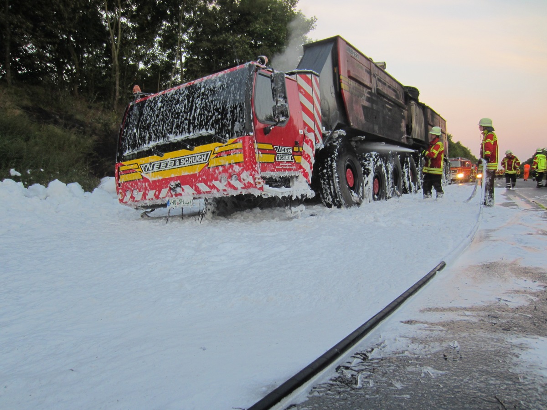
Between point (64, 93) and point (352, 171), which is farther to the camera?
point (64, 93)

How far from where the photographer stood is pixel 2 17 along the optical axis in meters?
13.8

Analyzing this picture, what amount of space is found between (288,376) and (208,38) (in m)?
21.5

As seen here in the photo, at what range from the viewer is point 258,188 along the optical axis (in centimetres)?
516

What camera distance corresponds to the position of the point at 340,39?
302 inches

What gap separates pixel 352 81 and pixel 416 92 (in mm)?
6351

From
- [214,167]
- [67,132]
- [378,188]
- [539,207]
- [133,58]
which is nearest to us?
[214,167]

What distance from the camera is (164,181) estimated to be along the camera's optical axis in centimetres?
584

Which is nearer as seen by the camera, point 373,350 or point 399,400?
point 399,400

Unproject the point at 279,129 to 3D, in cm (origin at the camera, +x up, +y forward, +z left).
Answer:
(107, 577, -9)

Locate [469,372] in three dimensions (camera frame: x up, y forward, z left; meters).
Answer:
(-0.69, 1.68, -0.81)

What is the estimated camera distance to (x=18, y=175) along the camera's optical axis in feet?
28.5

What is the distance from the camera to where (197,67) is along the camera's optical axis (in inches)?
803

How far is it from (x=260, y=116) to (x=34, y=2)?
1383 cm

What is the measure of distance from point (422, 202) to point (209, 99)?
17.6 ft

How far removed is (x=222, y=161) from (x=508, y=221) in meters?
4.31

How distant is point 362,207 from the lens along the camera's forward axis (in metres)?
7.72

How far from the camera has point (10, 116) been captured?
10891mm

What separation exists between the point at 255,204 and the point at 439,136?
527 centimetres

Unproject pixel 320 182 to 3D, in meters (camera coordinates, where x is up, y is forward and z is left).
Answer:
(0.40, 7.33, -0.84)

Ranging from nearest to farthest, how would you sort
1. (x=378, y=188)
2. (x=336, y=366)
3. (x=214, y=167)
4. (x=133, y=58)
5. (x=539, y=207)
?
(x=336, y=366), (x=214, y=167), (x=539, y=207), (x=378, y=188), (x=133, y=58)

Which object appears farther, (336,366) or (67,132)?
(67,132)

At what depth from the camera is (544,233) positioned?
482 centimetres
